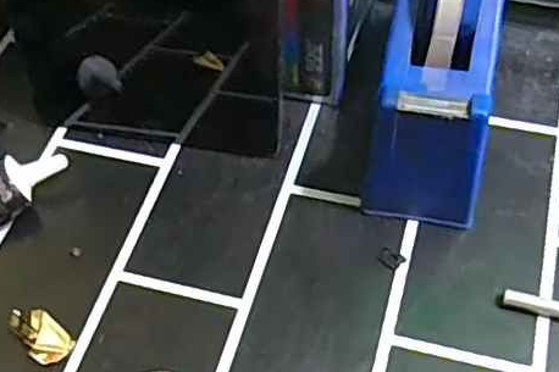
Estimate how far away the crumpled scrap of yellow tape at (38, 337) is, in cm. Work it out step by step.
Opposite edges: (13, 309), (64, 360)
Actual size ≈ 3.5 cm
Apparent size = √((64 - 13)² + (360 - 309)²) = 72 px
Focal length ≈ 720 px
Depth = focal length · actual size / apparent size = 720 · 3.5 / 72 = 35.0 cm
